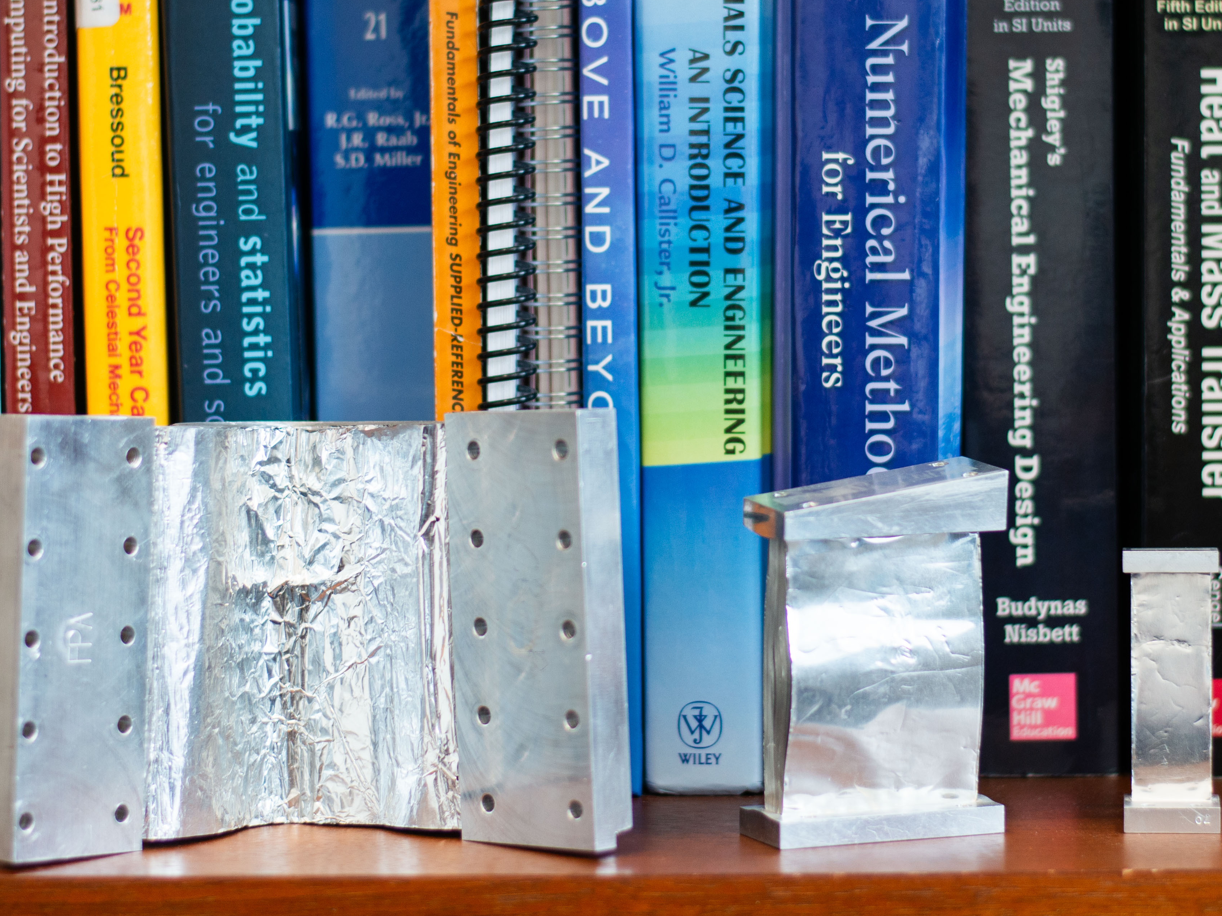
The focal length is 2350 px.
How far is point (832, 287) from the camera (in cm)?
57.3
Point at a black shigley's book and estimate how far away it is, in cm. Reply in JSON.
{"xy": [1046, 309], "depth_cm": 59.1}
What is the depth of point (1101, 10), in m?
0.59
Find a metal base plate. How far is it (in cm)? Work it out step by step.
Pixel: (870, 825)
Endpoints: (738, 831), (1001, 820)
Apparent span = √((1001 - 738)² + (831 - 820)²) = 263 px
Actual span ≈ 6.1 cm
Depth = focal length · actual span / apparent span = 2350 · 6.1 / 263 = 54.5 cm
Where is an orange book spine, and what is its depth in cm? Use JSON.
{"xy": [453, 48], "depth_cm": 57.8}
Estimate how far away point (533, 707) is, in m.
0.53
